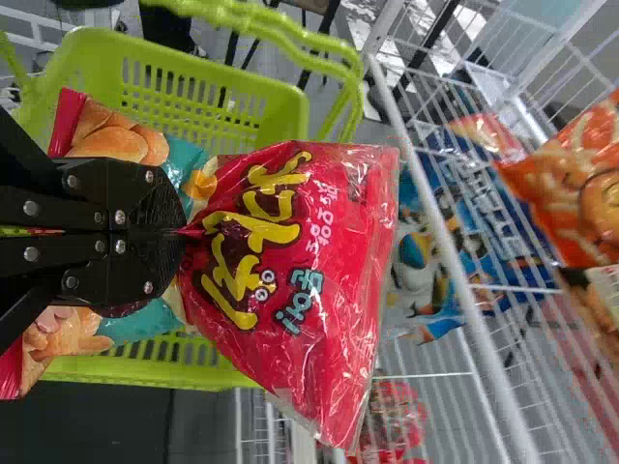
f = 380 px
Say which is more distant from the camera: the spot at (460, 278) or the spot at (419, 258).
the spot at (419, 258)
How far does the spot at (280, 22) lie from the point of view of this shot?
0.24 m
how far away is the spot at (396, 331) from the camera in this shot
0.57 m
